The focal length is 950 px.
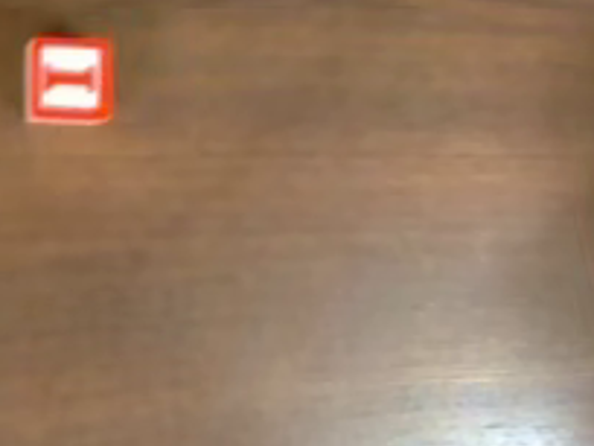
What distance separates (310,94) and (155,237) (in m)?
0.09

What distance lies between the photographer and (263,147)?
40.5 cm

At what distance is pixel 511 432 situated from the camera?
456mm

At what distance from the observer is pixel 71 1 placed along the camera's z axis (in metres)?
0.37

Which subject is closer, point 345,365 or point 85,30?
point 85,30

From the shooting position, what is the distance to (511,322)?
1.482 ft

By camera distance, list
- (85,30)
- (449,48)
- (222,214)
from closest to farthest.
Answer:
(85,30)
(222,214)
(449,48)

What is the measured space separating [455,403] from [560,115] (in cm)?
14.2

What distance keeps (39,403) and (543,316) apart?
23.6cm

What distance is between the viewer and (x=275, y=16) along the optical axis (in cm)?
40.3

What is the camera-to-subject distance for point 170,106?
39.0 cm

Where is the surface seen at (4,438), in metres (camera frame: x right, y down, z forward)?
(-0.121, 0.089, 0.377)

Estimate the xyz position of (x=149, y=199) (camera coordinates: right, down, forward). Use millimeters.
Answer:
(-62, -10, 390)

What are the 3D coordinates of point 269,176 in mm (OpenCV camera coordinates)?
(-13, -20, 407)

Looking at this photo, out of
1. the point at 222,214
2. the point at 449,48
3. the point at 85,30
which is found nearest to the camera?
the point at 85,30

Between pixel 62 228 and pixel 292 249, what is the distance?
0.326ft

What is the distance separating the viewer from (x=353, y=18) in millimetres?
415

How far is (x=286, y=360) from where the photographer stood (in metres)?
0.42

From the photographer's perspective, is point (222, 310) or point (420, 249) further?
point (420, 249)

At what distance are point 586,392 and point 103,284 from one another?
0.24 meters

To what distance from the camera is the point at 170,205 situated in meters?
0.39

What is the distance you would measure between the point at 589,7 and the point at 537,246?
0.11 m

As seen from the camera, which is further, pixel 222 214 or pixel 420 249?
pixel 420 249
